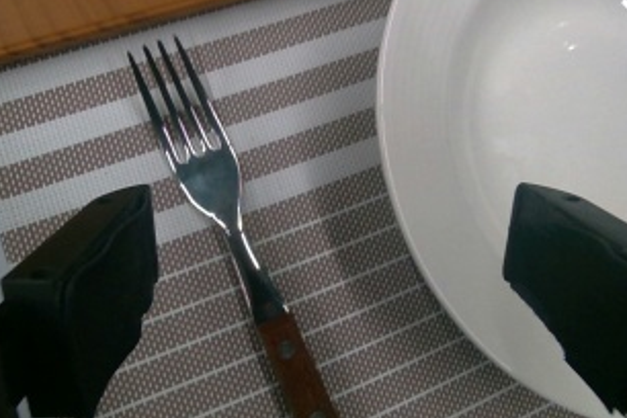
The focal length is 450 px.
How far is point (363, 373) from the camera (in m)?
0.17
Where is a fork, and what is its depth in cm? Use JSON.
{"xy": [195, 142], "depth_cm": 16.8}
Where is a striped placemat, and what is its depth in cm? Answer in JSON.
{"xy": [52, 113], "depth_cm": 16.2}
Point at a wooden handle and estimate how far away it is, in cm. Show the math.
Location: (310, 402)
Edge pixels: (280, 383), (316, 367)
Span in the image = √((316 − 280)² + (383 − 367)²) = 39 px
Actual span ≈ 1.4 cm
Depth = focal length × actual span ÷ span in the image = 450 × 1.4 ÷ 39 = 16.2 cm
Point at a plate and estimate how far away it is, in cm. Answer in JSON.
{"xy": [554, 64], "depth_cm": 18.5}
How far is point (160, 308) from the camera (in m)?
0.16
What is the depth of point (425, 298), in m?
0.17
